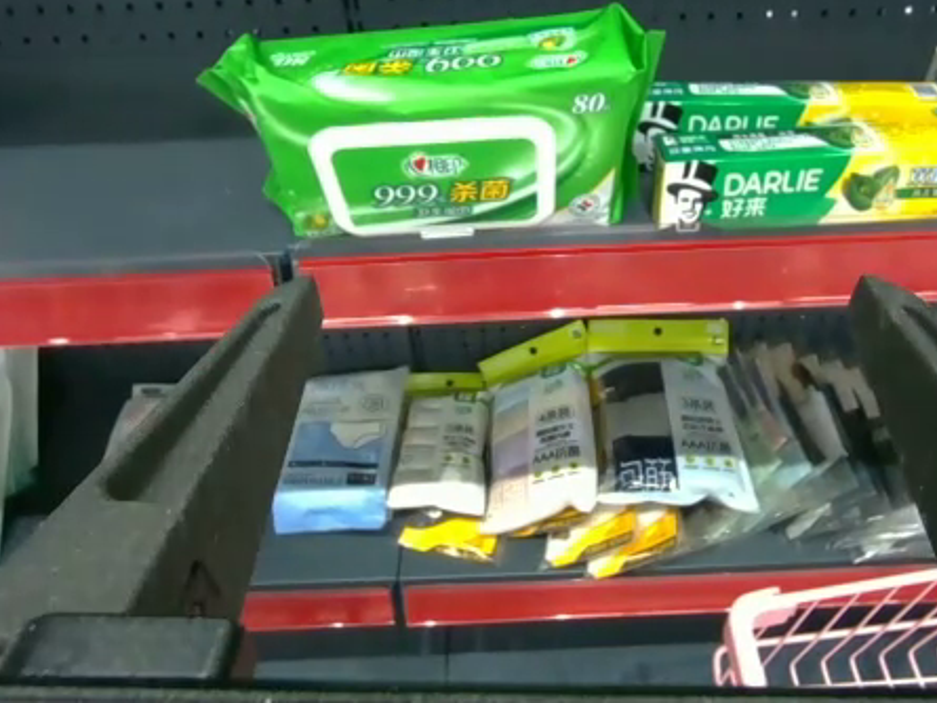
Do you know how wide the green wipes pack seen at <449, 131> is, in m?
The green wipes pack seen at <449, 131>: about 0.103 meters.

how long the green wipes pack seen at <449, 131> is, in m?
I'd put the green wipes pack seen at <449, 131> at 0.181 meters.

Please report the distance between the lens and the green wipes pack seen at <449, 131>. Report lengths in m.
The depth is 0.321 meters.

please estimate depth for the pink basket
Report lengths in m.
Maybe 0.807 meters.

